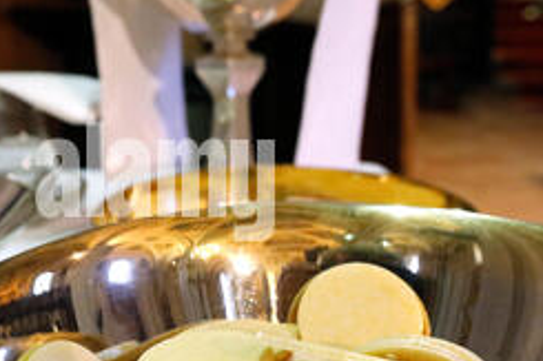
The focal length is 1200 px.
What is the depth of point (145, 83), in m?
0.724
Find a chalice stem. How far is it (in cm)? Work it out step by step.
Location: (231, 91)
Endpoints: (229, 149), (231, 56)
Apparent size = sqrt((231 - 229)^2 + (149 - 56)^2) = 93 px
Real size ≈ 5.1 cm
Depth = focal length * real size / apparent size = 1200 * 5.1 / 93 = 65.8 cm
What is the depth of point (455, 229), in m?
0.400
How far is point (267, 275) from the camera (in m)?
0.399
